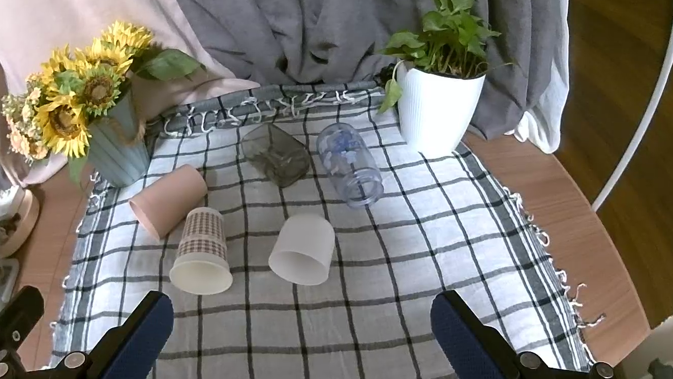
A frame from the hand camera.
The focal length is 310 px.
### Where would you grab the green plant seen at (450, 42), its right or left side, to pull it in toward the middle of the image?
Left.

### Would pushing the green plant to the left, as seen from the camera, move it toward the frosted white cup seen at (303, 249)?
Yes.

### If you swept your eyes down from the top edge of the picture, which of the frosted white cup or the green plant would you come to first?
The green plant.

